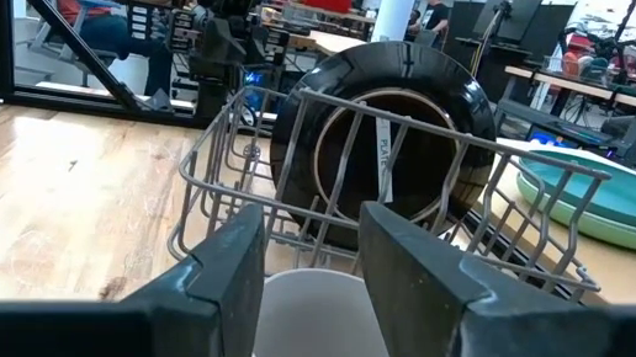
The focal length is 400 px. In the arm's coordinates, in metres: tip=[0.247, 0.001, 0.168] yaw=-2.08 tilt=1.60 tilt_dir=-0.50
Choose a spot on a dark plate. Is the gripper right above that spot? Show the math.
Dark plate: pixel (397, 74)
Where the gripper would land: below the image
Error right in the image ≈ 0.104 m
Error up in the image ≈ 0.282 m
Image right, in the arm's axes = (cos(yaw), sin(yaw)) = (cos(-2.08), sin(-2.08)) = (-0.487, -0.873)
Image up, in the arm's axes = (-sin(yaw), cos(yaw)) = (0.873, -0.487)
Move = error right · image right + error up · image up = 0.104 · (-0.487, -0.873) + 0.282 · (0.873, -0.487) = (0.196, -0.228) m
Goal = tip + move = (0.247, 0.001) + (0.196, -0.228) = (0.443, -0.227) m
Length of the move = √(0.196² + (-0.228)²) = 0.301 m
Lined up (within 0.02 m)? 0.301 ≥ 0.02, so no
